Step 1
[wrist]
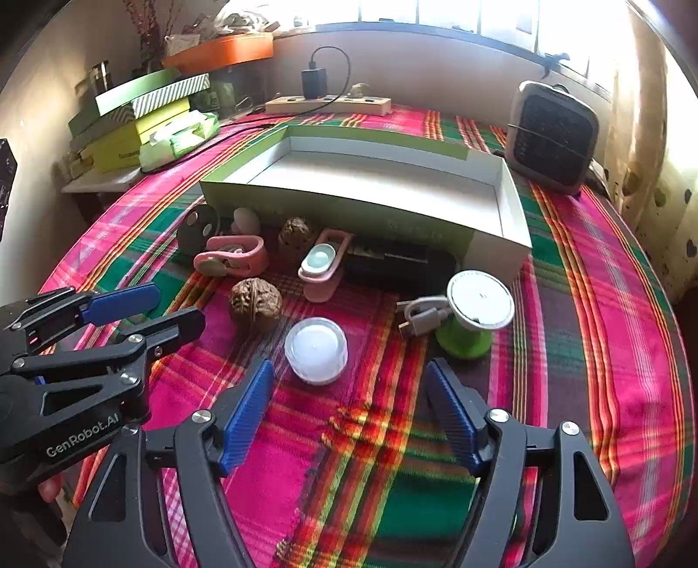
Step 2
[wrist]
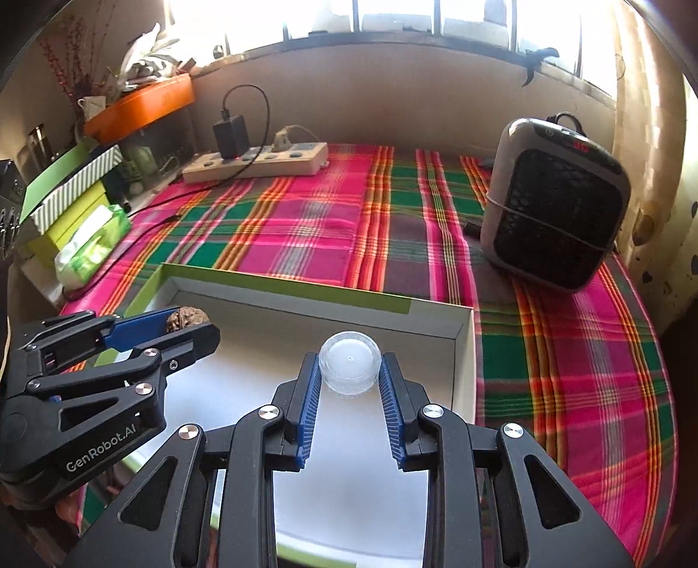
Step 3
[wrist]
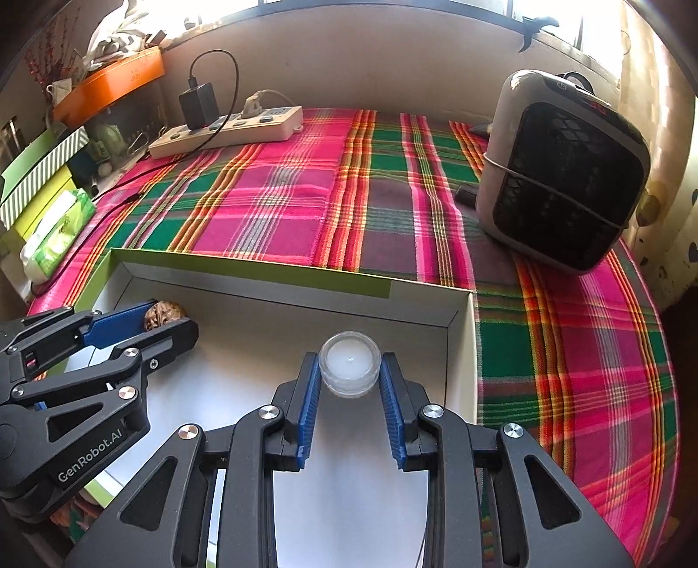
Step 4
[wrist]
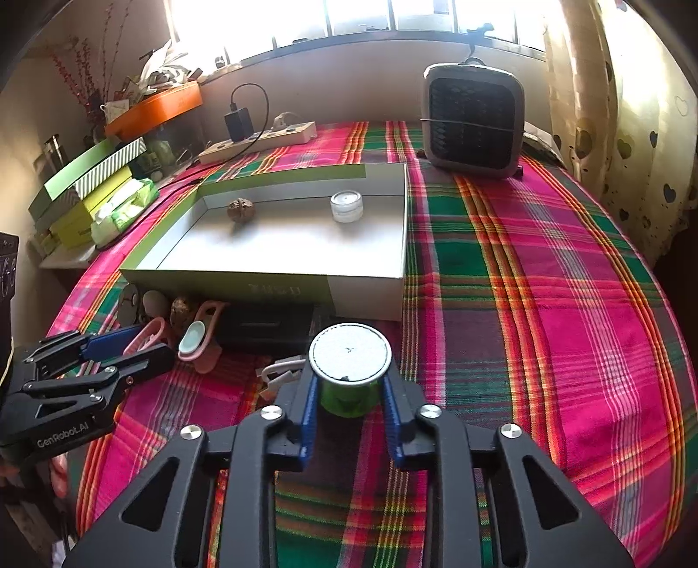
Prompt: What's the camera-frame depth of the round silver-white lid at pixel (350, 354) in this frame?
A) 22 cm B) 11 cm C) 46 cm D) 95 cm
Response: B)

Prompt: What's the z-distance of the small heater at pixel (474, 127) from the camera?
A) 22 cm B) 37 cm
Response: A)

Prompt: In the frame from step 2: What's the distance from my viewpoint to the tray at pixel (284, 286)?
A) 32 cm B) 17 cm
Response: B)

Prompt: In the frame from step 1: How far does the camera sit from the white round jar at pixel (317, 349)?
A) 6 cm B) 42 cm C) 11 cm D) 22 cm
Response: C)

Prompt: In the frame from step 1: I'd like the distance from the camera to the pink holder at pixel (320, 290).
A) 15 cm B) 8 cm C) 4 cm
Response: A)

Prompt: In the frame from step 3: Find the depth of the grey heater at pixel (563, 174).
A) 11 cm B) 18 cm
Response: A)

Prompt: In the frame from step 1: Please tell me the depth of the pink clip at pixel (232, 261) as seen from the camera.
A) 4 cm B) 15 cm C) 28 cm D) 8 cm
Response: B)

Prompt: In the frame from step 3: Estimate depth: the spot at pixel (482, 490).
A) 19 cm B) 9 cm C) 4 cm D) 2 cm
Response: B)

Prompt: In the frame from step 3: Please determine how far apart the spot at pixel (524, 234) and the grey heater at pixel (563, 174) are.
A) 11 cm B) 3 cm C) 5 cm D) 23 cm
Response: C)

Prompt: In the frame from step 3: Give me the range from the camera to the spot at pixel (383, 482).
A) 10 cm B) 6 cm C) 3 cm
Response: A)

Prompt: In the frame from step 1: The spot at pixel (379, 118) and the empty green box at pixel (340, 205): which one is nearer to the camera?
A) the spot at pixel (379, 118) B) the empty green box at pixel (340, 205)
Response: B)

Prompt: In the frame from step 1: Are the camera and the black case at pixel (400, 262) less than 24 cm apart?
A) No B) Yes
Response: B)

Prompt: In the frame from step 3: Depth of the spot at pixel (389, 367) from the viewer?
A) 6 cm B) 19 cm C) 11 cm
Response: C)

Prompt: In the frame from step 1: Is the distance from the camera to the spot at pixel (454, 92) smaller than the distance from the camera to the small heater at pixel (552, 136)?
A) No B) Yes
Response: A)

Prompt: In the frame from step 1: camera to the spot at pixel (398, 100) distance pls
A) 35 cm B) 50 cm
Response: B)

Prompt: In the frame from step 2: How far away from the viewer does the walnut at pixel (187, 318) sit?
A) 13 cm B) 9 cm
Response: A)

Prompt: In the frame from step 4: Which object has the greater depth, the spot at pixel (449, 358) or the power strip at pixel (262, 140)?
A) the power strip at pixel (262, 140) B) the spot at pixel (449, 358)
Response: A)

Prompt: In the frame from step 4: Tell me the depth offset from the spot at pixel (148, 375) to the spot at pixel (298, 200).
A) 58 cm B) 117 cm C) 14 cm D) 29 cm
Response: C)

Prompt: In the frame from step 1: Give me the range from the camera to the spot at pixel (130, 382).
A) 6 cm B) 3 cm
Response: A)

